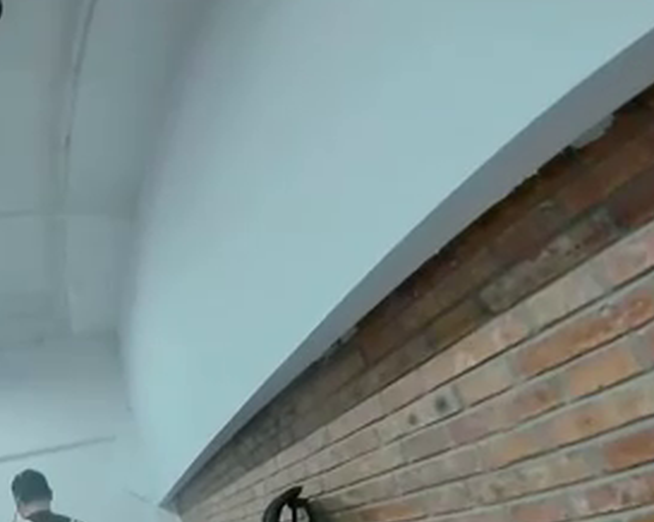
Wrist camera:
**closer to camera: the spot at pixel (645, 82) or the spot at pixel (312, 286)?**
Of the spot at pixel (645, 82) and the spot at pixel (312, 286), the shallower in depth is the spot at pixel (645, 82).

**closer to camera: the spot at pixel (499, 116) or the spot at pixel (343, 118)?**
Of the spot at pixel (499, 116) and the spot at pixel (343, 118), the shallower in depth is the spot at pixel (499, 116).

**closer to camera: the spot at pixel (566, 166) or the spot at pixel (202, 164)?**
Of the spot at pixel (566, 166) and the spot at pixel (202, 164), the shallower in depth is the spot at pixel (566, 166).

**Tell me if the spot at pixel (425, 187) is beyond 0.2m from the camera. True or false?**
true

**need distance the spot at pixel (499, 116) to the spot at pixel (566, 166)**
The segment joining the spot at pixel (499, 116) and the spot at pixel (566, 166) has a length of 0.148m.

